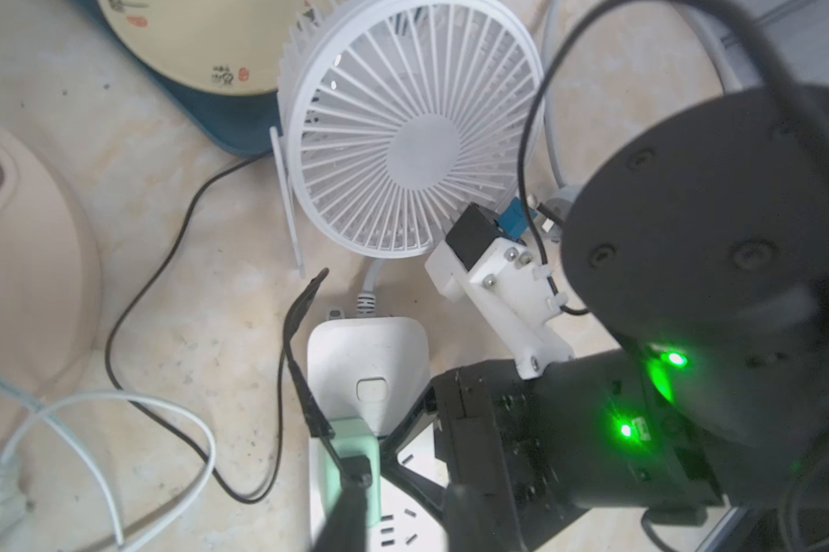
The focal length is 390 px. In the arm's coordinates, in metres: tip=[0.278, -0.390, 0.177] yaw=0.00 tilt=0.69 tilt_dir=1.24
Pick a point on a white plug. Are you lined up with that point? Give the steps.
White plug: pixel (0, 503)
Going straight down, the gripper lands at: (328, 399)
Error right in the image ≈ -0.156 m
Error up in the image ≈ -0.041 m
Image right, in the arm's axes = (cos(yaw), sin(yaw)) = (cos(0.00), sin(0.00)) = (1.000, 0.000)
Image up, in the arm's axes = (-sin(yaw), cos(yaw)) = (0.000, 1.000)
Move = error right × image right + error up × image up = -0.156 × (1.000, 0.000) + (-0.041) × (0.000, 1.000) = (-0.156, -0.041) m
New position = tip + move = (0.278, -0.390) + (-0.156, -0.041) = (0.122, -0.431) m
Distance to move = √((-0.156)² + (-0.041)²) = 0.161 m
Lined up (within 0.02 m)? 0.161 ≥ 0.02, so no
